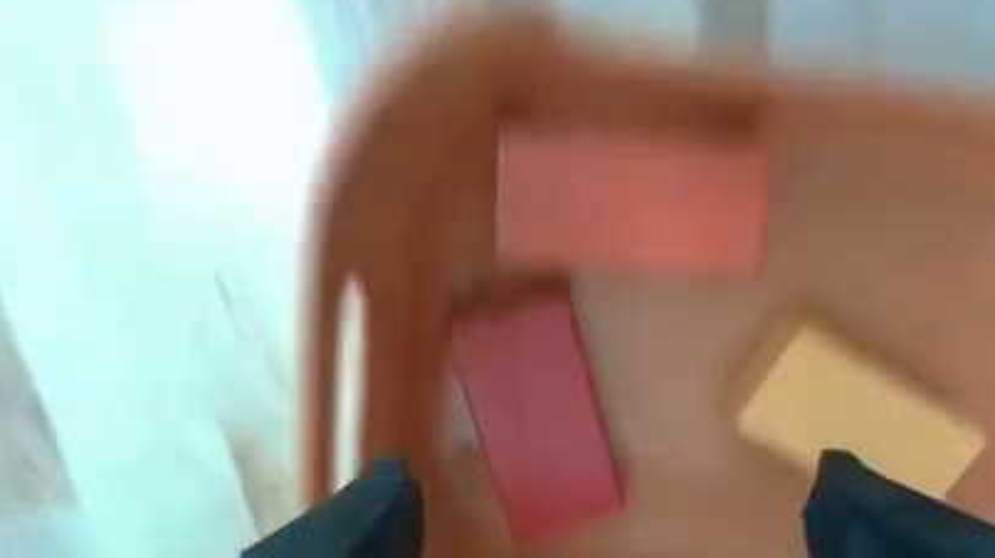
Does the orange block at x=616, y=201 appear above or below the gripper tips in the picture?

above

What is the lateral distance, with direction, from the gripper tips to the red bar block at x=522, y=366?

1.4 centimeters left

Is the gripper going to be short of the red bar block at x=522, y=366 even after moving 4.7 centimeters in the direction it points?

yes

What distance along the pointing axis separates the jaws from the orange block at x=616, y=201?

approximately 8.7 centimeters

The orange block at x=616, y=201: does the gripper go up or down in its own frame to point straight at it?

up

